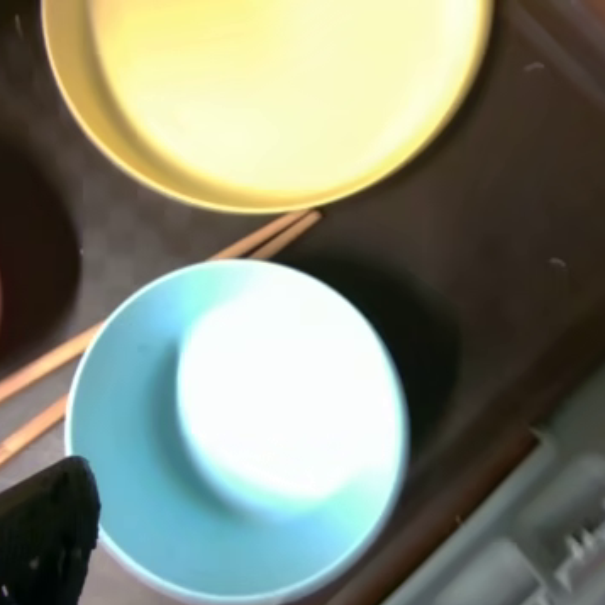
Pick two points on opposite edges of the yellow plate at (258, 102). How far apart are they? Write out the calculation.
Real size ≈ 15.7 cm
Edge pixels: (70, 106), (456, 106)
Apparent size = 456 - 70 = 386 px
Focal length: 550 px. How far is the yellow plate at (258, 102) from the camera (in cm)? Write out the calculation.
Depth = focal length × real size / apparent size = 550 × 15.7 / 386 = 22.4 cm
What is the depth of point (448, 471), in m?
0.23
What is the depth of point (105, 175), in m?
0.24
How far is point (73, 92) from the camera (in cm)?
22.4
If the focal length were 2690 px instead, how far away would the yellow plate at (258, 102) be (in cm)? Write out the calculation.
Depth = focal length × real size / apparent size = 2690 × 15.7 / 386 = 109.4 cm
